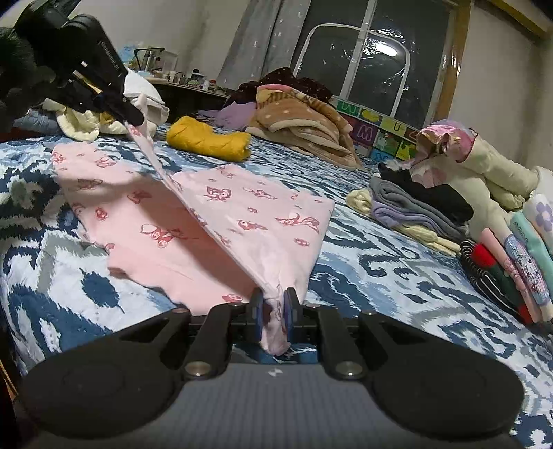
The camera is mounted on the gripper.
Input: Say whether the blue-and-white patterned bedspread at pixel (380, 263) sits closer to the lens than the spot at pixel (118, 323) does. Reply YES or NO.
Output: NO
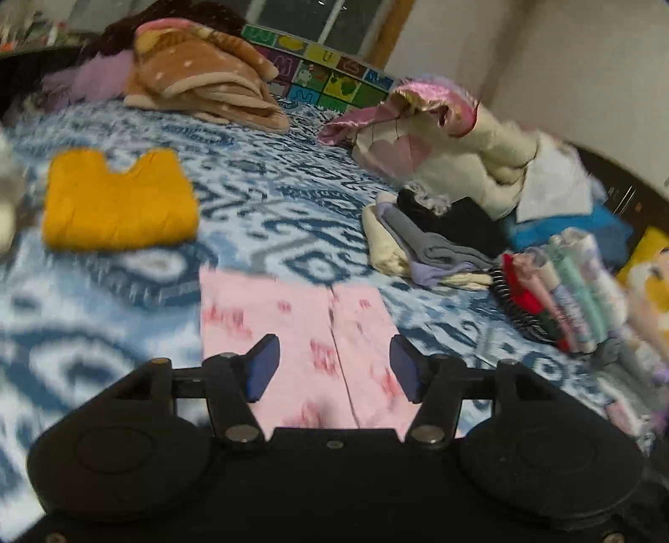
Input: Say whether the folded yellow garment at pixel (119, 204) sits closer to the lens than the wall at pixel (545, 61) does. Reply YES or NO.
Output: YES
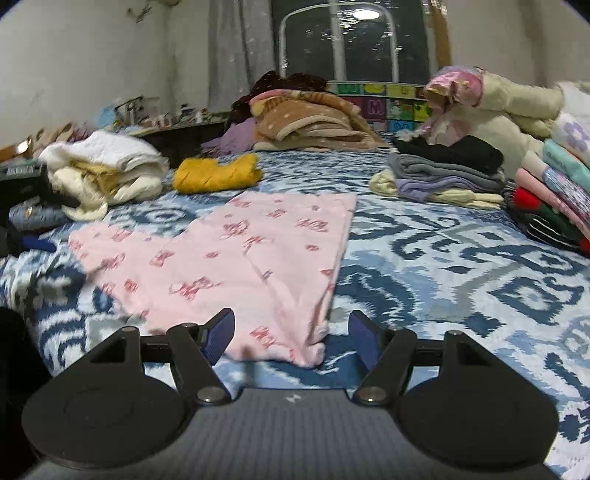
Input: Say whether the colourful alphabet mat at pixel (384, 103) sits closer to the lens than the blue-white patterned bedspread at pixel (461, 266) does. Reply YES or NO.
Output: NO
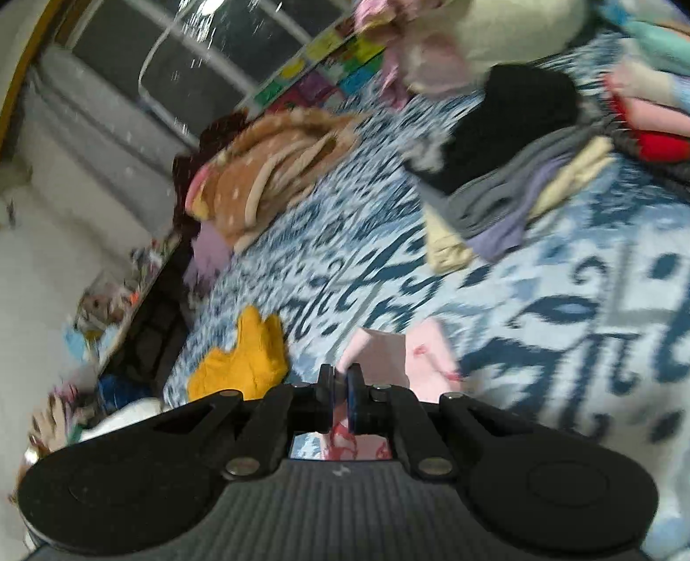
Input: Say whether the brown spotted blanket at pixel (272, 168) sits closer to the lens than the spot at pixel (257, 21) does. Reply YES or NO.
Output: YES
